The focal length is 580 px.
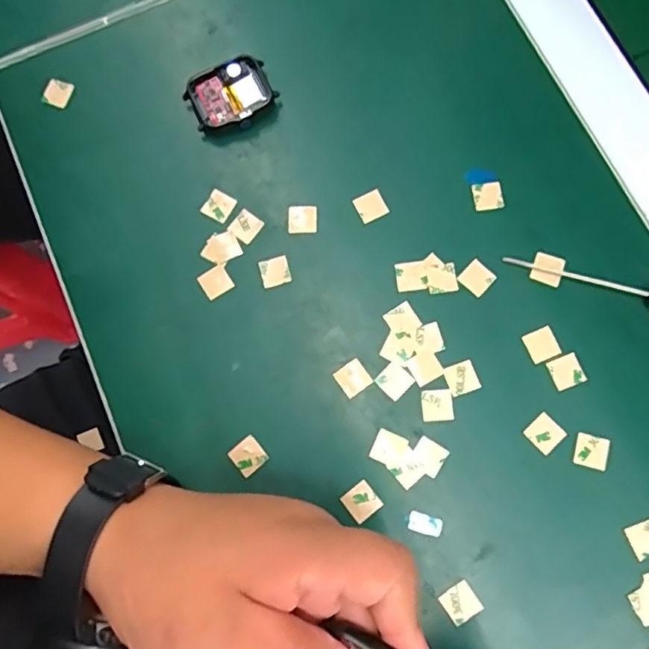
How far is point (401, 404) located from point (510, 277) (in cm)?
8.9

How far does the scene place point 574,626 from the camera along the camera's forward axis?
0.269m

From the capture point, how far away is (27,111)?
337mm

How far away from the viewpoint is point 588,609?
0.271 metres

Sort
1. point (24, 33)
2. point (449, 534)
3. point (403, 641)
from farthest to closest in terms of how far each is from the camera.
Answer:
point (24, 33), point (449, 534), point (403, 641)

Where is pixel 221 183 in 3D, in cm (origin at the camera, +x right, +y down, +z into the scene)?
(-5.8, -7.9, 33.0)

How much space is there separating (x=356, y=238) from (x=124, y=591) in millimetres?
199

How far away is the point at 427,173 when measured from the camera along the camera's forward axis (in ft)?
1.062

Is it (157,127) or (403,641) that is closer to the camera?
(403,641)

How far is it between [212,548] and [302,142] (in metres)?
0.220

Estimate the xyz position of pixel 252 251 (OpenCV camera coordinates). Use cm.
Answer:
(-3.9, -4.0, 31.7)

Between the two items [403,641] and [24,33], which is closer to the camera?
[403,641]

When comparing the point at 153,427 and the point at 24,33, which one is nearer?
the point at 153,427

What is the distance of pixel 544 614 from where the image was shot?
272 millimetres

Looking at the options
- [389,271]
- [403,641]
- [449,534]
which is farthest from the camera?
[389,271]

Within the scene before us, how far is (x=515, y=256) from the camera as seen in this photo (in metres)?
0.309

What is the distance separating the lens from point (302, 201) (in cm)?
32.2

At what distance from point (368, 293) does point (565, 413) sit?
11.6 cm

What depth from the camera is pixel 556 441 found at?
0.945 ft

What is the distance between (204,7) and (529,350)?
0.902ft

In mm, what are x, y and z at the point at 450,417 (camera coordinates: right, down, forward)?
(63, 47, 293)

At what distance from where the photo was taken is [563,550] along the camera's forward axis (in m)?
0.277
